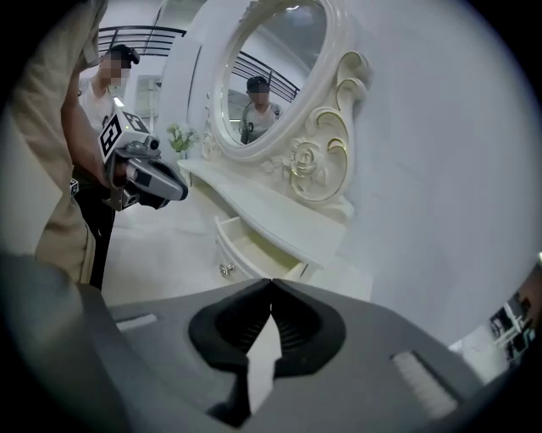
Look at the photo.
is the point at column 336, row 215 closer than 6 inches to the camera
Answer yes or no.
no
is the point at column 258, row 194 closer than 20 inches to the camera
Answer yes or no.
yes
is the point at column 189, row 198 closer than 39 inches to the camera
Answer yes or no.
yes
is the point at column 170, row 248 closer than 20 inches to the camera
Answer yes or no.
yes
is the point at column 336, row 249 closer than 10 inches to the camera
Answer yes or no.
yes
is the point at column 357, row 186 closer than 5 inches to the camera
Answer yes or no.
no
